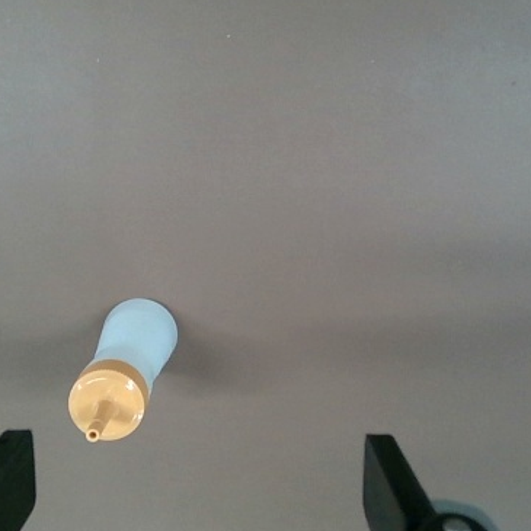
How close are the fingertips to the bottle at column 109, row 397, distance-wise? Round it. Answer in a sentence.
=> The bottle at column 109, row 397 lies roughly 24 centimeters from the fingertips.
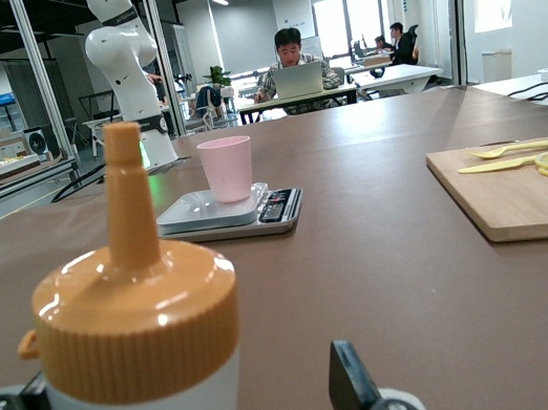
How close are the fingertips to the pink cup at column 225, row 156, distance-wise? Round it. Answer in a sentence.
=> The pink cup at column 225, row 156 lies roughly 40 centimeters from the fingertips.
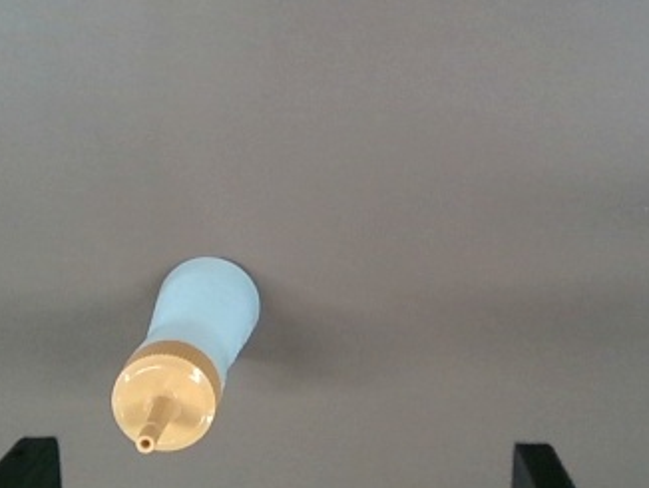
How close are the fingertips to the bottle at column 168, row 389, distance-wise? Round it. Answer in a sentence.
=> The bottle at column 168, row 389 lies roughly 24 centimeters from the fingertips.
